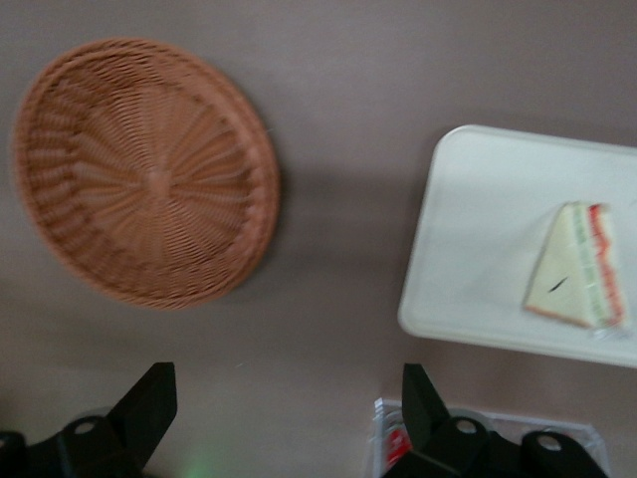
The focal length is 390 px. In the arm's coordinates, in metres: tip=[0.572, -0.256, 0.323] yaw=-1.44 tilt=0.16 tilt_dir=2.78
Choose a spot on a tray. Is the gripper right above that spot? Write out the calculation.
Tray: pixel (478, 228)
Going straight down, the gripper lands at: (329, 207)
Gap right in the image ≈ 0.179 m
Gap up in the image ≈ -0.025 m
Image right, in the arm's axes = (cos(yaw), sin(yaw)) = (cos(-1.44), sin(-1.44)) = (0.130, -0.991)
Image up, in the arm's axes = (-sin(yaw), cos(yaw)) = (0.991, 0.130)
Move = gap right × image right + gap up × image up = 0.179 × (0.130, -0.991) + (-0.025) × (0.991, 0.130) = (-0.002, -0.181) m
New position = tip + move = (0.572, -0.256) + (-0.002, -0.181) = (0.570, -0.437) m
Length of the move = √((-0.002)² + (-0.181)²) = 0.181 m
Lined up (within 0.02 m)? 0.181 ≥ 0.02, so no
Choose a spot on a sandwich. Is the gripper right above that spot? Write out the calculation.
Sandwich: pixel (577, 269)
Going straight down, the gripper lands at: (329, 207)
Gap right in the image ≈ 0.270 m
Gap up in the image ≈ -0.055 m
Image right, in the arm's axes = (cos(yaw), sin(yaw)) = (cos(-1.44), sin(-1.44)) = (0.130, -0.991)
Image up, in the arm's axes = (-sin(yaw), cos(yaw)) = (0.991, 0.130)
Move = gap right × image right + gap up × image up = 0.270 × (0.130, -0.991) + (-0.055) × (0.991, 0.130) = (-0.019, -0.275) m
New position = tip + move = (0.572, -0.256) + (-0.019, -0.275) = (0.553, -0.531) m
Length of the move = √((-0.019)² + (-0.275)²) = 0.276 m
Lined up (within 0.02 m)? 0.276 ≥ 0.02, so no
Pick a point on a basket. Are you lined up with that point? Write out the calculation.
Basket: pixel (150, 168)
Going straight down, the gripper lands at: (329, 207)
Gap right in the image ≈ -0.209 m
Gap up in the image ≈ 0.051 m
Image right, in the arm's axes = (cos(yaw), sin(yaw)) = (cos(-1.44), sin(-1.44)) = (0.130, -0.991)
Image up, in the arm's axes = (-sin(yaw), cos(yaw)) = (0.991, 0.130)
Move = gap right × image right + gap up × image up = -0.209 × (0.130, -0.991) + 0.051 × (0.991, 0.130) = (0.023, 0.214) m
New position = tip + move = (0.572, -0.256) + (0.023, 0.214) = (0.595, -0.042) m
Length of the move = √(0.023² + 0.214²) = 0.215 m
Lined up (within 0.02 m)? 0.215 ≥ 0.02, so no
